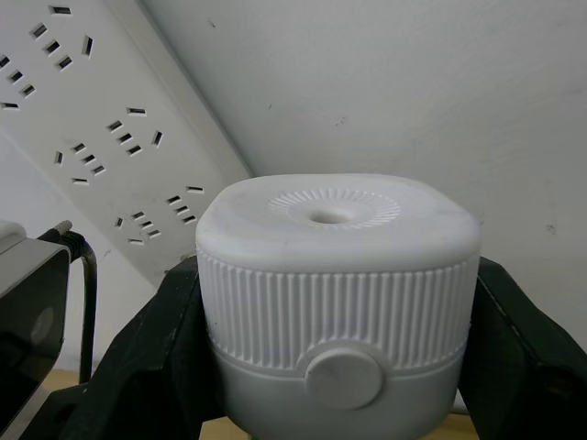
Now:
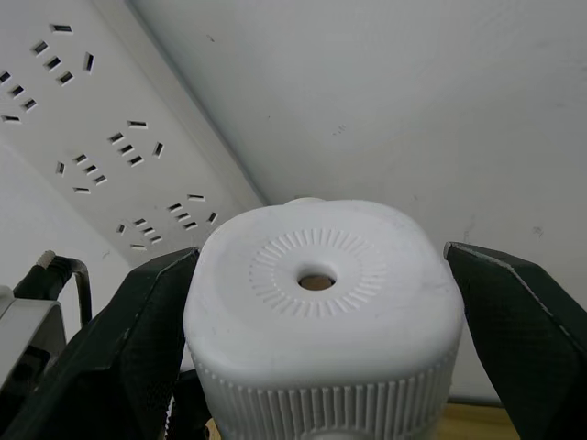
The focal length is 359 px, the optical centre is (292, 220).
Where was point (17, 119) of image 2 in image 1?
[16, 106]
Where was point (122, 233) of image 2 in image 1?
[120, 227]
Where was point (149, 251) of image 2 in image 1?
[147, 246]
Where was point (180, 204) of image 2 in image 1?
[178, 197]
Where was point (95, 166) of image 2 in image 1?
[94, 156]
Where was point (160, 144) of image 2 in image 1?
[159, 133]
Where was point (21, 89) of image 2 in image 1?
[20, 74]
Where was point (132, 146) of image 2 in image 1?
[131, 134]
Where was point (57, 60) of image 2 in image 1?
[56, 43]
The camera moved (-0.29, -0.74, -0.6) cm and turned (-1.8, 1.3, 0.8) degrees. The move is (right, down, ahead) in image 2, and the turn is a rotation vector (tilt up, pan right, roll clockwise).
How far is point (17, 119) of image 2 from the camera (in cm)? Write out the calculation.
In image 1: (16, 106)
Lens distortion: small
Without the rotation = (16, 106) rotated by (1.8, -1.3, -0.8) degrees = (-2, 95)
Parallax in y = 95 - 119 = -24 px
Pixels from centre = 95 - 220 = -125 px
Depth = (focal length * move down - pixels from centre * move ahead) / parallax = (359 * (-0.74) - (-125) * (-0.6)) / (-24) = (-265.66 - 75) / (-24) = -340.66 / (-24) = 14.2 cm
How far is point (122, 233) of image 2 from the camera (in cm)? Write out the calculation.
In image 1: (120, 227)
Lens distortion: small
Without the rotation = (120, 227) rotated by (1.8, -1.3, -0.8) degrees = (110, 218)
Parallax in y = 218 - 233 = -15 px
Pixels from centre = 218 - 220 = -2 px
Depth = (focal length * move down - pixels from centre * move ahead) / parallax = (359 * (-0.74) - (-2) * (-0.6)) / (-15) = (-265.66 - 1.2) / (-15) = -266.86 / (-15) = 17.8 cm
